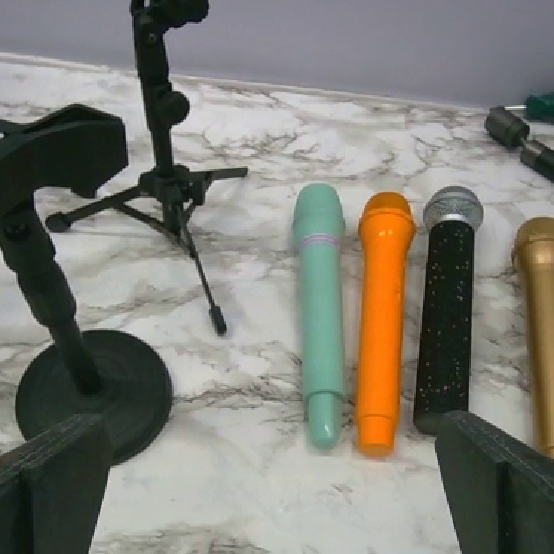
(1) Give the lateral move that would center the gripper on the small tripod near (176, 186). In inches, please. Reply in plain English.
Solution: The lateral shift required before the jaws line up with the small tripod near (176, 186) is 3.4 in to the left.
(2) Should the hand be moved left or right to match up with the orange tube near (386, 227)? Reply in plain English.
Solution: For alignment with the orange tube near (386, 227), the direction of travel is right.
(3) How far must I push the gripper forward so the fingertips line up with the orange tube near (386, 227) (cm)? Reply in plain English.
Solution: Only counting the approach direction, the orange tube near (386, 227) is forward of the fingertip plane by 31.0 cm.
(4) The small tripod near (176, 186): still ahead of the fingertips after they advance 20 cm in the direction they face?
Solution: yep
